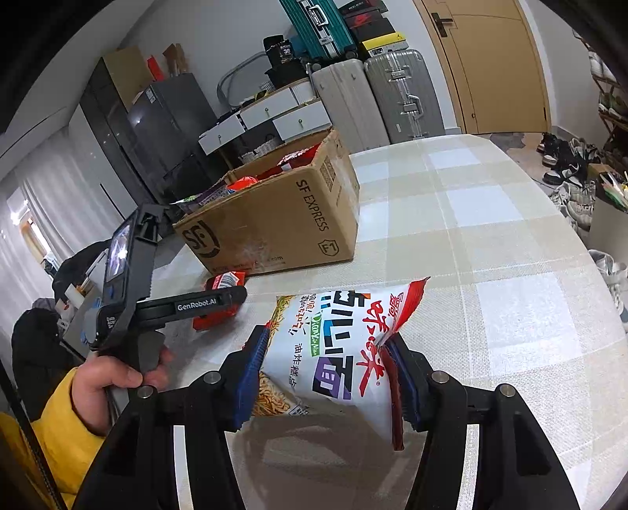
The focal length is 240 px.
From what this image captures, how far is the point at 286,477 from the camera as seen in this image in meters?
0.111

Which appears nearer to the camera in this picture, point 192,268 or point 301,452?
point 301,452

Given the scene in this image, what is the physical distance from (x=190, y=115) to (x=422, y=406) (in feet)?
7.784

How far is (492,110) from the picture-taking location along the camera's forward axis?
1.267 m

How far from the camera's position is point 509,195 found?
8.36 inches

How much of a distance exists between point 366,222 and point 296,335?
0.650 feet

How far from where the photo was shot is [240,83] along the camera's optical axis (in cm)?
152.6

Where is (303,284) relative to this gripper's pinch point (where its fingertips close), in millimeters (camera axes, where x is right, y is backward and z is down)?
(-22, -107, -24)

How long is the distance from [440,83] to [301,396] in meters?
2.126

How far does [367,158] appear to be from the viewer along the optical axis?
17.17 inches

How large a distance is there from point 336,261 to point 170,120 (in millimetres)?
2162

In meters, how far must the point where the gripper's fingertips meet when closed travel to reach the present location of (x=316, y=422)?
0.063

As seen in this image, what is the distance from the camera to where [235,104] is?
5.495ft

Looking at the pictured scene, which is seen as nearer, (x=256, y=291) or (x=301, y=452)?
(x=301, y=452)

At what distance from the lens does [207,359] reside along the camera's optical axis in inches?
8.44

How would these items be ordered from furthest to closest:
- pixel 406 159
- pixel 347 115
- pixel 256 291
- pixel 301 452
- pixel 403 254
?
pixel 347 115
pixel 406 159
pixel 256 291
pixel 403 254
pixel 301 452

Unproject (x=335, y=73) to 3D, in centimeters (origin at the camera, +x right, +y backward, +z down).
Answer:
(6.3, -111.1, -122.5)

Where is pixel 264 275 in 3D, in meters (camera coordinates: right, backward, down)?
(-0.071, -0.277, 0.005)

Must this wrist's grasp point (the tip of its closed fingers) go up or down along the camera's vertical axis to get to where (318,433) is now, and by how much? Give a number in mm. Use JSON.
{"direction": "down", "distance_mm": 67}

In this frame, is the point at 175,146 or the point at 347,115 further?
the point at 175,146

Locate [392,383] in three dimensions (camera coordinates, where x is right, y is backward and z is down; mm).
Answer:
(26, -84, 44)

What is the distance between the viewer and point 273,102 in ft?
4.334

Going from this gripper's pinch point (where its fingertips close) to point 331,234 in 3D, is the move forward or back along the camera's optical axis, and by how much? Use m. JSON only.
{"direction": "forward", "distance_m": 0.088}

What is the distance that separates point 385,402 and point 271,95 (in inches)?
69.91

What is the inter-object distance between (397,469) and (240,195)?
9.51 inches

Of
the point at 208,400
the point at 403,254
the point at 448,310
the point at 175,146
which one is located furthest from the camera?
the point at 175,146

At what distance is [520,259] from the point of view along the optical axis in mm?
155
